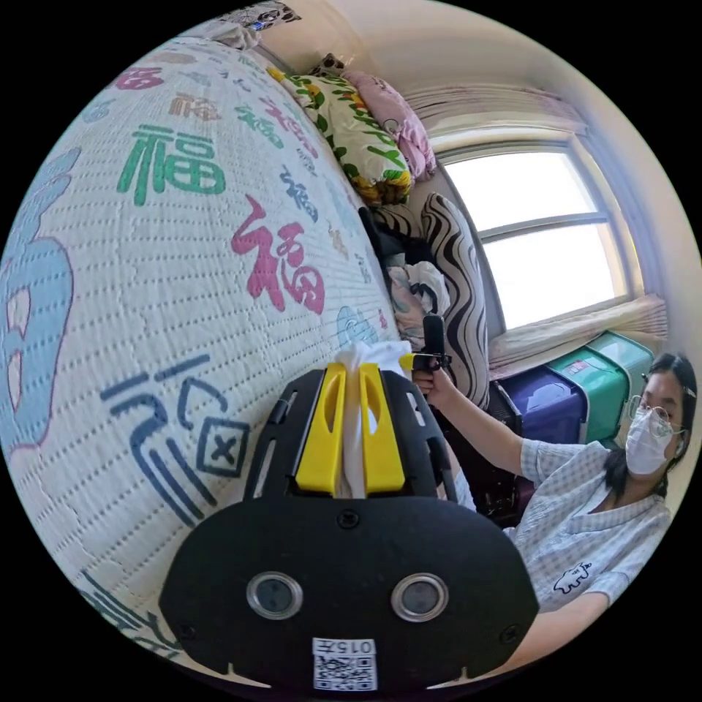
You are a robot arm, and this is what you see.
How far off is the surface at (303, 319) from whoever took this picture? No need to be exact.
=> Roughly 177 mm.
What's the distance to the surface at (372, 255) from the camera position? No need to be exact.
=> Roughly 543 mm.
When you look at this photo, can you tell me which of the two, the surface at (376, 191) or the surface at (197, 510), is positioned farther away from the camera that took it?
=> The surface at (376, 191).
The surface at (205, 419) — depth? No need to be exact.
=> Roughly 83 mm.
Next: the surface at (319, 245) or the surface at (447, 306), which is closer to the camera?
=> The surface at (319, 245).
